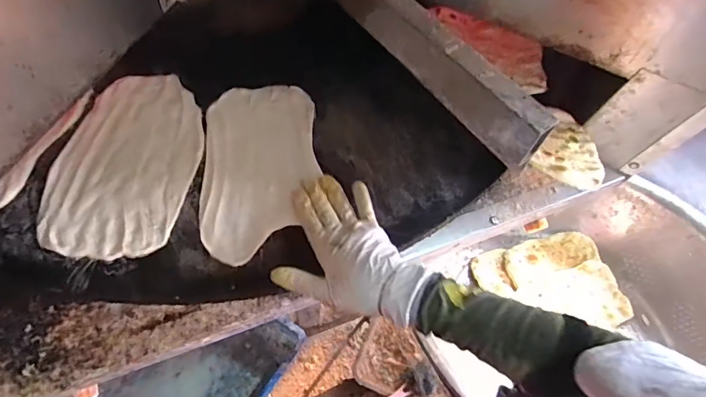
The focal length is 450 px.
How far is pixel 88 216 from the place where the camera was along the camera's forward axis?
49.2cm

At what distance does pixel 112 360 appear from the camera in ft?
1.66

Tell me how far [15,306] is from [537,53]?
2.526 ft

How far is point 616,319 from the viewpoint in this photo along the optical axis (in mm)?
889

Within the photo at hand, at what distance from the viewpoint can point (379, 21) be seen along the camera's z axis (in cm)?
45.1

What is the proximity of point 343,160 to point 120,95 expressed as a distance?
290 millimetres

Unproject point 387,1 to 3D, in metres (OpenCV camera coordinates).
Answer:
(0.032, -0.187, 0.425)

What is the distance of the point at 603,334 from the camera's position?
0.39m

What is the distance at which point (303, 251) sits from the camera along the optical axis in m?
0.51

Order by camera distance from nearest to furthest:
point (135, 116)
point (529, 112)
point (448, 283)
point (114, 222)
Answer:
point (529, 112) → point (448, 283) → point (114, 222) → point (135, 116)

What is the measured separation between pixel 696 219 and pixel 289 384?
3.572 feet

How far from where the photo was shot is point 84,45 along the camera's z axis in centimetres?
43.0

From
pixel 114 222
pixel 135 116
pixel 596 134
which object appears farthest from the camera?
pixel 596 134

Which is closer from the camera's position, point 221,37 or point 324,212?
point 324,212

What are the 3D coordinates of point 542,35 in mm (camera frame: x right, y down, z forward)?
(237, -204, 563)

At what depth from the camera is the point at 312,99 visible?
0.60 m

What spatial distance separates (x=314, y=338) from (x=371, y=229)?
3.217 ft

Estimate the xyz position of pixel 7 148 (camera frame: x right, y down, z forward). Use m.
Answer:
(-0.307, -0.044, 0.399)

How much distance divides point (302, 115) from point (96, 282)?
0.31 meters

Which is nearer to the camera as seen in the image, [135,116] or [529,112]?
[529,112]

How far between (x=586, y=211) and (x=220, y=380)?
875 mm

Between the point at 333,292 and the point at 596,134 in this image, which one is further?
the point at 596,134

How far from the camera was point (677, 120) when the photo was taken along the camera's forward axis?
0.59m
